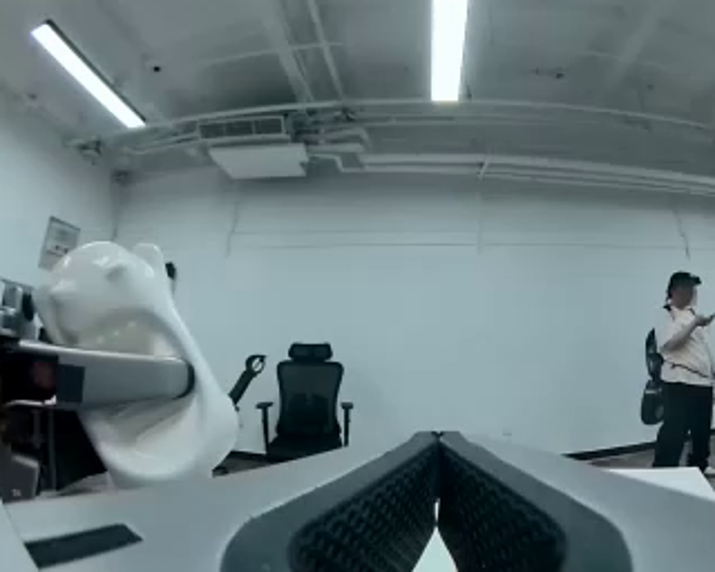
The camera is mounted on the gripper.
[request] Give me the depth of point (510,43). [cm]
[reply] roughly 241.9 centimeters
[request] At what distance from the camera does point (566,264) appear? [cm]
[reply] roughly 293.6 centimeters
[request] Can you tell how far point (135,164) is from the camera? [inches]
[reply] roughly 157.8 inches
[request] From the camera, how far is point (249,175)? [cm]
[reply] roughly 354.8 centimeters
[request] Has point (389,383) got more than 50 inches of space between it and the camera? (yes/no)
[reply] yes
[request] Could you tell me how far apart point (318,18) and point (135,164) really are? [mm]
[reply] roughly 3160 millimeters
